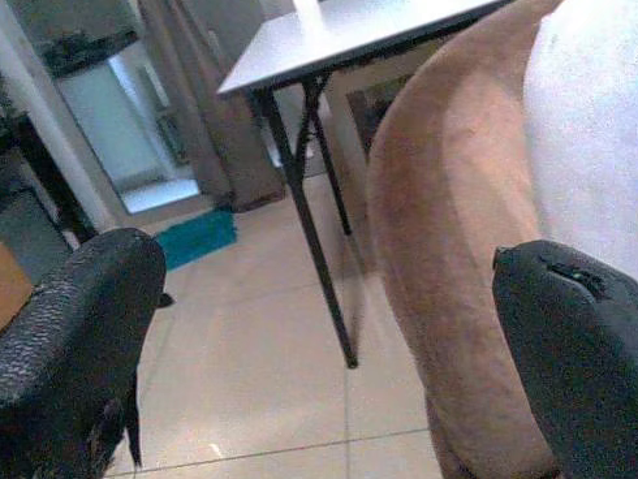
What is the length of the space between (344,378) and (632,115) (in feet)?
3.329

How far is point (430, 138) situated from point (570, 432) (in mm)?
496

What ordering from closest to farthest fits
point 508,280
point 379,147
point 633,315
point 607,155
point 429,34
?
point 633,315, point 508,280, point 607,155, point 379,147, point 429,34

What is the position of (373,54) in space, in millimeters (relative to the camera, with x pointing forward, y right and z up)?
(826, 85, 291)

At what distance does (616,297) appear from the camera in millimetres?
75

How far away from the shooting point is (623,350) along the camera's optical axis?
0.226 feet

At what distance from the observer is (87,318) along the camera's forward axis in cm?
6.7

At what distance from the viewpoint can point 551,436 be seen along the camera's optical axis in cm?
8.9

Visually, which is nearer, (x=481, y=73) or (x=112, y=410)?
(x=112, y=410)

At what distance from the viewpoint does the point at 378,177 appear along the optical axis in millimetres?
556

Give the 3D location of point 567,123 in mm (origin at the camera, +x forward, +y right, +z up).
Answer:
(288, 132, 62)

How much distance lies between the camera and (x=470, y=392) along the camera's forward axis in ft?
1.508

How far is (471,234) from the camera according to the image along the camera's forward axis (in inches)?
19.25

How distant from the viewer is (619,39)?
248mm

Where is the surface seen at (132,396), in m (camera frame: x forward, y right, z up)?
(0.085, -0.030, -0.026)

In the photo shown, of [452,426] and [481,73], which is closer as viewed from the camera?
[452,426]

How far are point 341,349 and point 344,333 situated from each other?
119 millimetres

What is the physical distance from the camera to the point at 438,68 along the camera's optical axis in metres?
0.644

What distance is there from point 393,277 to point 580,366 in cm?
41.4

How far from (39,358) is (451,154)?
0.515m

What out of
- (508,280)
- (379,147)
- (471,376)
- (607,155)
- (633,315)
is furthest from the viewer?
(379,147)

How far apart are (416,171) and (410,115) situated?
0.092m

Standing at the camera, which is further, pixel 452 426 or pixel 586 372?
pixel 452 426
